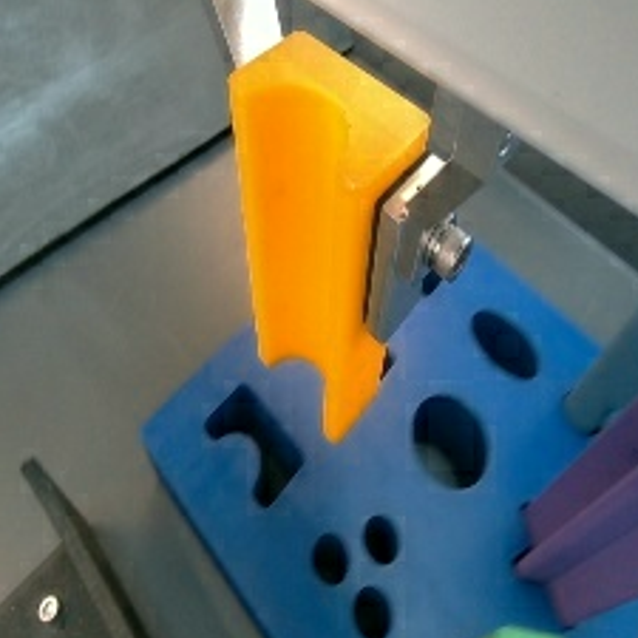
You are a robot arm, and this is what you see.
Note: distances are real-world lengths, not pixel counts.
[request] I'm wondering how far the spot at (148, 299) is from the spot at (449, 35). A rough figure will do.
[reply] 300mm
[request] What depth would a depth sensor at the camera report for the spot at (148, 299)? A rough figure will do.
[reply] 334mm
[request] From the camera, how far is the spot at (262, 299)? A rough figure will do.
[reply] 168mm
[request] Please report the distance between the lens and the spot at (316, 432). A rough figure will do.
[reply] 240mm
